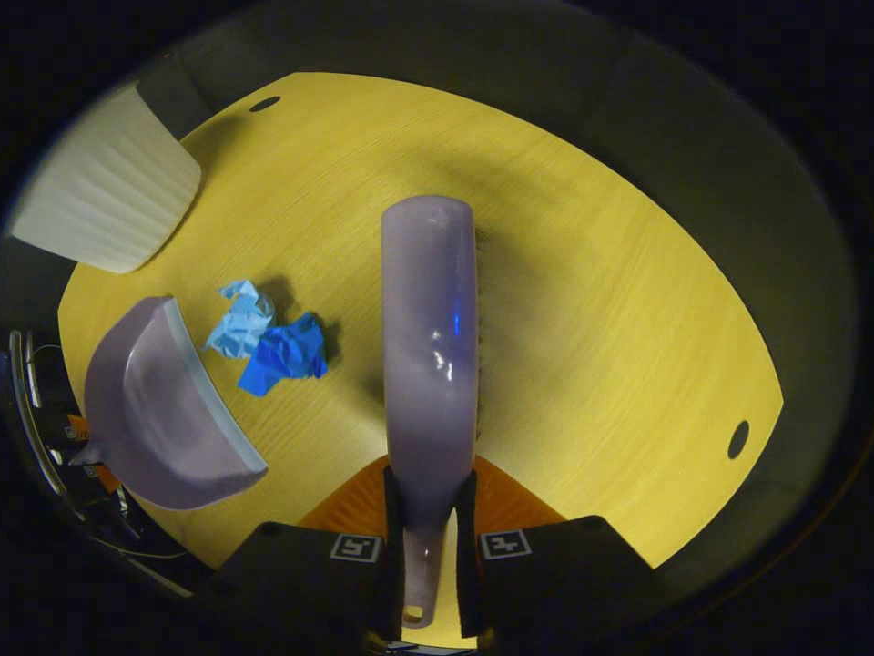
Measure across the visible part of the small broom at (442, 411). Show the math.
Actual size: about 3.4 cm
Endpoints: (386, 413), (476, 411)
Size in pixels = sqrt((476 - 386)^2 + (413 - 411)^2) = 90 px
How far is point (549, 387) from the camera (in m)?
0.19
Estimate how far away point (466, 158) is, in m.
0.22
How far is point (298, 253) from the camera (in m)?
0.21
